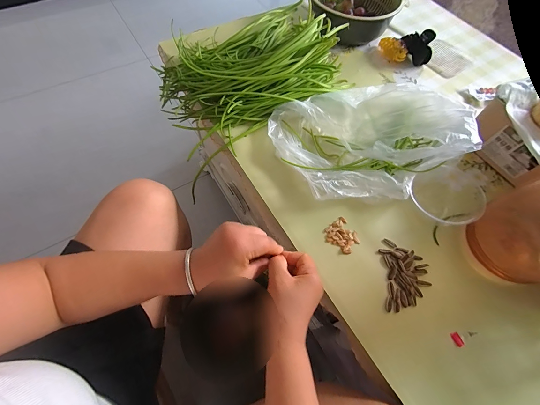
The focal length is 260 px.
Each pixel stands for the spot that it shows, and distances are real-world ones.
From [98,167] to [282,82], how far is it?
1.125 meters

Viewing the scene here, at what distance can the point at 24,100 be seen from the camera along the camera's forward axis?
1146 millimetres

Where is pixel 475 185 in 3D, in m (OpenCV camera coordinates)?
(0.373, -0.032, 0.480)

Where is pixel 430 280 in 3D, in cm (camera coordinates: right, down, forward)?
(23.7, 11.5, 39.2)

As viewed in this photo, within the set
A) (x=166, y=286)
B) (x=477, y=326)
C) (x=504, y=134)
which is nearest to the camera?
(x=166, y=286)

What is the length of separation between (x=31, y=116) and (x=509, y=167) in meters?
1.676

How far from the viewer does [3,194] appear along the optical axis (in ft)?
3.672

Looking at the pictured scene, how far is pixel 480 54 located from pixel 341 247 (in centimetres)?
69.1

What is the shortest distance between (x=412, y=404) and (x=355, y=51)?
70.7 cm

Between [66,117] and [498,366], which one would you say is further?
[66,117]

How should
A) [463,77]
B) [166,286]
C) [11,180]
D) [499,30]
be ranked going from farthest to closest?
[11,180]
[499,30]
[463,77]
[166,286]

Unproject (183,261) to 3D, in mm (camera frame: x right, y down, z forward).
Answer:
(-112, 76, 338)

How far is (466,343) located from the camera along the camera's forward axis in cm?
35.4

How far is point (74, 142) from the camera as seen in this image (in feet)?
4.022

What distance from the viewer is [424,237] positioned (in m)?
0.420

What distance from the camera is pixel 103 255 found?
34.5 cm

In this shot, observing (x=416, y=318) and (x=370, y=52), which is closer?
(x=416, y=318)

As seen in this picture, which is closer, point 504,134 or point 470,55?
point 504,134

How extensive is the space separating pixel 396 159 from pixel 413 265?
0.167 meters

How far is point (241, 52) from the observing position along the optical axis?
20.62 inches

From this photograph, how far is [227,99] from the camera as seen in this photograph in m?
0.483

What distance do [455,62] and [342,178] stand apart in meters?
0.522

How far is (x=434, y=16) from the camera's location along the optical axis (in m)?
0.752
